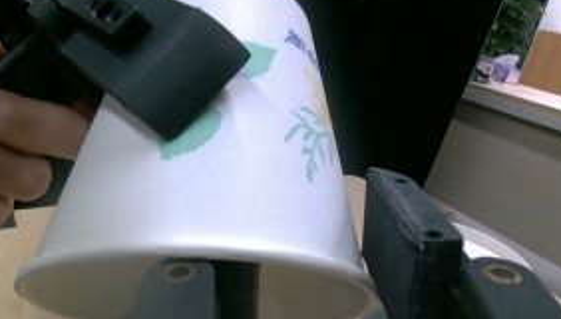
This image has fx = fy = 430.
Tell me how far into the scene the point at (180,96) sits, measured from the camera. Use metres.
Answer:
0.085 metres
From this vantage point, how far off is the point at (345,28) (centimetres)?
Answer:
114.0 centimetres
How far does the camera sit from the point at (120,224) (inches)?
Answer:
3.0 inches
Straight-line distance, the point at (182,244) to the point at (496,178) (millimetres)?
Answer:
1647 millimetres
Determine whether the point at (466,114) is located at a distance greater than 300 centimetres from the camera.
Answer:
No
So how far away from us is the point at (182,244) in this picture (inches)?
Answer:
2.8 inches
